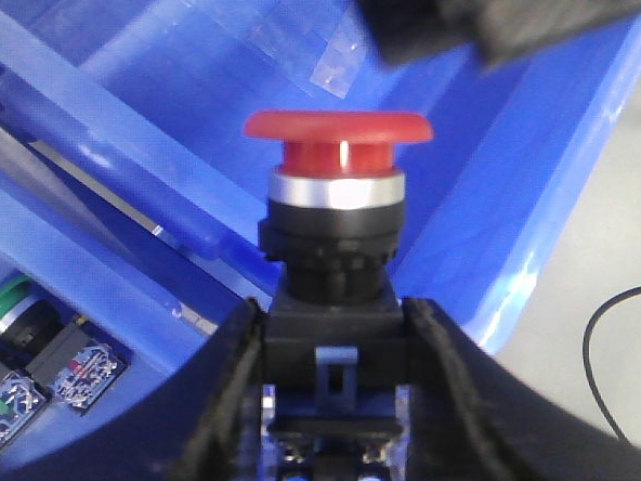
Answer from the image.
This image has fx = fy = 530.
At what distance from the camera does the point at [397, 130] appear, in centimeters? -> Looks like 10 centimeters.
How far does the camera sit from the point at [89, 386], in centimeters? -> 29 centimeters or so.
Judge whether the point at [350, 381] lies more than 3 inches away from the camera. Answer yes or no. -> yes
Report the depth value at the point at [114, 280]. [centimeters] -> Depth: 18 centimeters.
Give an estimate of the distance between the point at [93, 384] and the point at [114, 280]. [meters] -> Roughly 0.14 meters.
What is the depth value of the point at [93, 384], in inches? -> About 11 inches from the camera.
